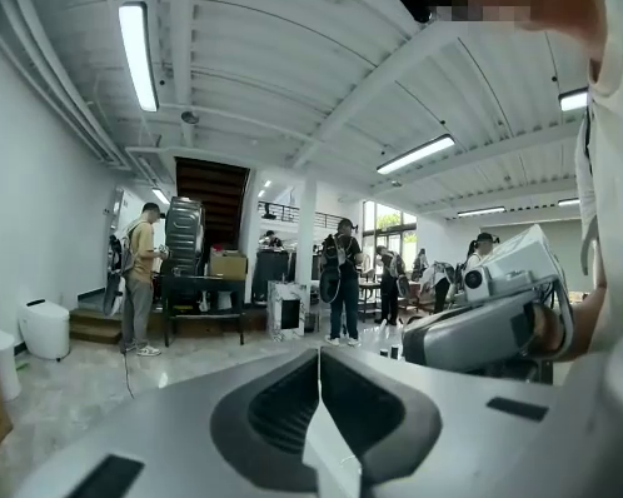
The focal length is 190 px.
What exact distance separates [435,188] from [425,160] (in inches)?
49.34

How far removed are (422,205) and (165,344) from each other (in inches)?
234.12

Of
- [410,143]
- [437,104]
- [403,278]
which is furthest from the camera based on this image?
[403,278]

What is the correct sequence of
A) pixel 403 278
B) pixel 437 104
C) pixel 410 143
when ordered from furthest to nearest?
pixel 403 278 → pixel 410 143 → pixel 437 104

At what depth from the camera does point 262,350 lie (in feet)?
6.879

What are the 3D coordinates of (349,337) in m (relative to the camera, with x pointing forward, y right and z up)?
(2.453, 0.529, -1.235)

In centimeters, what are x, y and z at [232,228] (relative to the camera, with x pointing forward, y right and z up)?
(415.6, -182.2, 47.9)

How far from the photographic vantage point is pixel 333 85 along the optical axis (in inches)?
62.41

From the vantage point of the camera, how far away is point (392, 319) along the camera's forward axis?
3289 mm

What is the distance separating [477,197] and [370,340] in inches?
158.87

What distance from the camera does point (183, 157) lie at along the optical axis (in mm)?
2534

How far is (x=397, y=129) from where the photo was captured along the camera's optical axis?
212.0cm

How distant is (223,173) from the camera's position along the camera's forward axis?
3.184 meters

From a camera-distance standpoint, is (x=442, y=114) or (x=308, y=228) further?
(x=308, y=228)

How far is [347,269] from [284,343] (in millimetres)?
1318

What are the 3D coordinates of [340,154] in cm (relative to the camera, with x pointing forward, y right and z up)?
(293.0, 47.9, 157.4)

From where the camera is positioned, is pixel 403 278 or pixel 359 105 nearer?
pixel 359 105

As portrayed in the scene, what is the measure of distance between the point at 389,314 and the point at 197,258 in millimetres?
3516

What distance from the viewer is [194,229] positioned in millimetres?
2640

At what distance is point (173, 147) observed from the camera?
2226mm

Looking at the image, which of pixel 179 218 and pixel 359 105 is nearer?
pixel 359 105

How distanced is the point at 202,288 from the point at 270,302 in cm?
101.5

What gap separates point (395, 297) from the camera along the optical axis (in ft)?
10.440
